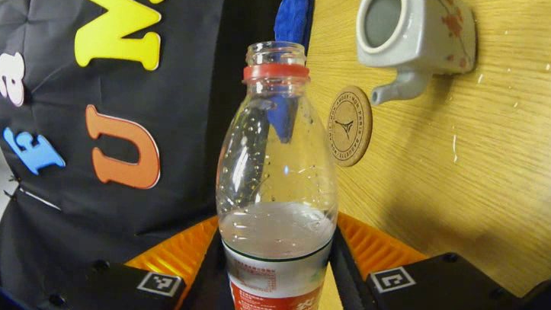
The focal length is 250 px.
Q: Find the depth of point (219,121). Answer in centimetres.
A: 60.5 centimetres.
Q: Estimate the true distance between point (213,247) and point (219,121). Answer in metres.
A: 0.528 metres.
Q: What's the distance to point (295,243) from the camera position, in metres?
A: 0.101 metres.
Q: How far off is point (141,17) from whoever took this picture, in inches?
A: 17.6 inches.
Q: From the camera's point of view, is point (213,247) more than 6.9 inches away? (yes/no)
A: No.
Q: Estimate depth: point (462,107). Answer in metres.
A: 0.103 metres.
